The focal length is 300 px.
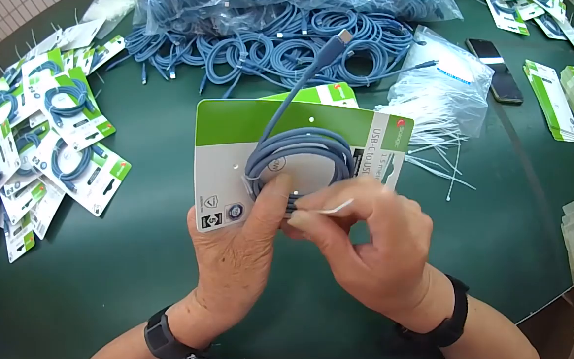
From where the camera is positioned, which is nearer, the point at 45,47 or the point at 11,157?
the point at 11,157

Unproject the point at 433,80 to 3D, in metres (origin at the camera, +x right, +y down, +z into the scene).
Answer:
(0.240, -0.164, 0.436)

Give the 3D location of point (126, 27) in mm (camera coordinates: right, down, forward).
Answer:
(-382, -373, 590)

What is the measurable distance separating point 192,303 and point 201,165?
0.122 meters

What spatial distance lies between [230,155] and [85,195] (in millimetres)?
338

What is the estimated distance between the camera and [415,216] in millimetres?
186

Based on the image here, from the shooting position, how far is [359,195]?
0.582ft

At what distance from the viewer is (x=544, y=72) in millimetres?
458

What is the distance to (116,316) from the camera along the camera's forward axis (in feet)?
1.123

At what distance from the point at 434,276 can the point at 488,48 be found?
52.6 centimetres

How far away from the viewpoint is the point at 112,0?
0.611 metres

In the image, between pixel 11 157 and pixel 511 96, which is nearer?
pixel 11 157

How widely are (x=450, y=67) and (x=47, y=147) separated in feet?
2.300

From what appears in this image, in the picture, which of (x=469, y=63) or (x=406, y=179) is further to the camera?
(x=469, y=63)

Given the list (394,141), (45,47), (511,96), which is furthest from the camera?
(45,47)

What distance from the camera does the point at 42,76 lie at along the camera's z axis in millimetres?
438

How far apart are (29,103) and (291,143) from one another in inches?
22.28

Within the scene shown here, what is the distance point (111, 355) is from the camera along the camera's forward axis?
0.231m

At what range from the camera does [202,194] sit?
20.9 cm

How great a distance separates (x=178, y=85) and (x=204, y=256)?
378 millimetres

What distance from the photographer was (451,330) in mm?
224

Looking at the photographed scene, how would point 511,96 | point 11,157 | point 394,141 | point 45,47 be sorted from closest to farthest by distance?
1. point 394,141
2. point 11,157
3. point 511,96
4. point 45,47

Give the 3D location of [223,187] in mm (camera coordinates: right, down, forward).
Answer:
(-46, 6, 217)
